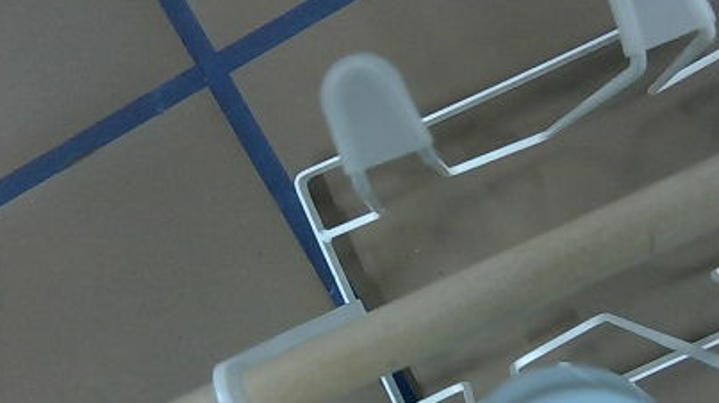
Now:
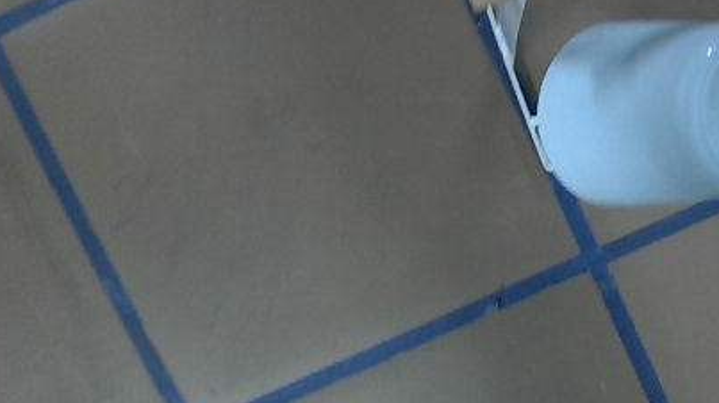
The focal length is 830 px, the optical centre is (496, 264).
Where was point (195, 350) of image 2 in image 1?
out of view
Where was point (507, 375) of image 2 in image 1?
out of view
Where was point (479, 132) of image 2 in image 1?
out of view
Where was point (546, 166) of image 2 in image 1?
out of view
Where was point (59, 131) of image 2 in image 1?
out of view
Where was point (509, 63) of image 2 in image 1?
hidden
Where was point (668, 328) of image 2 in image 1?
out of view
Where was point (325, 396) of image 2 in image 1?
out of view
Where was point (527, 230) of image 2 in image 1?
out of view
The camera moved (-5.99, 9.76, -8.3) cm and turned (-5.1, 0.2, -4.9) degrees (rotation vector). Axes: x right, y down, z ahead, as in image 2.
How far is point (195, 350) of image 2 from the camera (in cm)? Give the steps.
Same point in image 1: out of view, so can't triangulate
Depth: about 44.6 cm
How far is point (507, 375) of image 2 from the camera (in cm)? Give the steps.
Same point in image 1: out of view, so can't triangulate
Depth: about 44.4 cm
